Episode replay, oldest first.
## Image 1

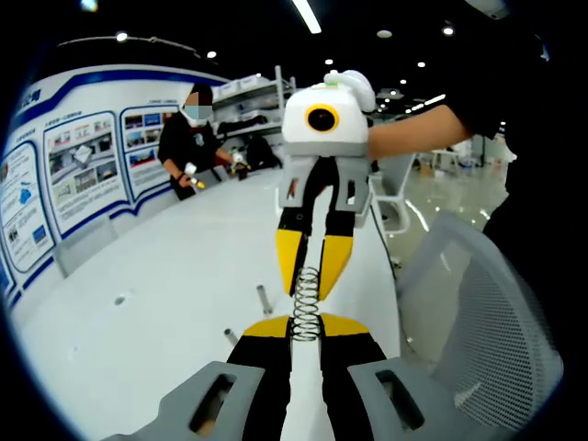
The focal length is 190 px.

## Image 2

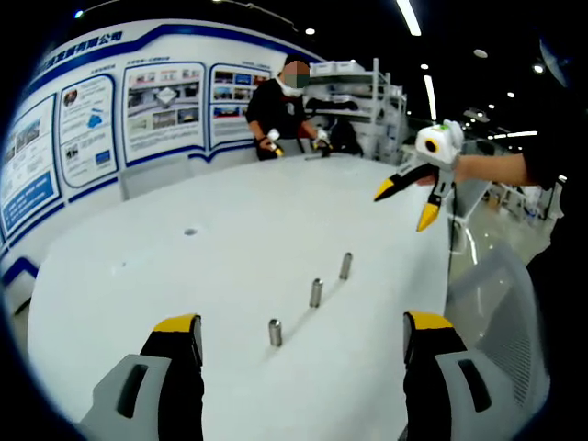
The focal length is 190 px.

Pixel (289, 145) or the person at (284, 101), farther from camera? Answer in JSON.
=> {"result": "pixel (289, 145)"}
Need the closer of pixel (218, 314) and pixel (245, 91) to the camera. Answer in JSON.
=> {"result": "pixel (218, 314)"}
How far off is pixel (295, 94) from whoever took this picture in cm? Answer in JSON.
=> {"result_cm": 123.6}
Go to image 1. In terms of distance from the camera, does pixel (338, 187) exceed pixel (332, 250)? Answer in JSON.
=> {"result": true}
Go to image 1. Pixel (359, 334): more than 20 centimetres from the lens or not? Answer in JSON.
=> {"result": false}
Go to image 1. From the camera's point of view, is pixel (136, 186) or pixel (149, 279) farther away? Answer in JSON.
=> {"result": "pixel (136, 186)"}
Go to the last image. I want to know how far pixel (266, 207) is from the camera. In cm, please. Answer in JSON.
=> {"result_cm": 61.6}
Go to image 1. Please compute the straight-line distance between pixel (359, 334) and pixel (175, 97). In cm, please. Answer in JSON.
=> {"result_cm": 310.1}
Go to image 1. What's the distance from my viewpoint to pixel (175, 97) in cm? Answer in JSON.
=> {"result_cm": 187.1}
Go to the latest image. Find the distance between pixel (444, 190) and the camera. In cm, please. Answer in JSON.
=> {"result_cm": 24.9}
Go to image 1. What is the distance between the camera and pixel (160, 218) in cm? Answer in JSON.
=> {"result_cm": 86.9}
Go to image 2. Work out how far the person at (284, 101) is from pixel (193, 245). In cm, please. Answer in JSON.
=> {"result_cm": 129.9}
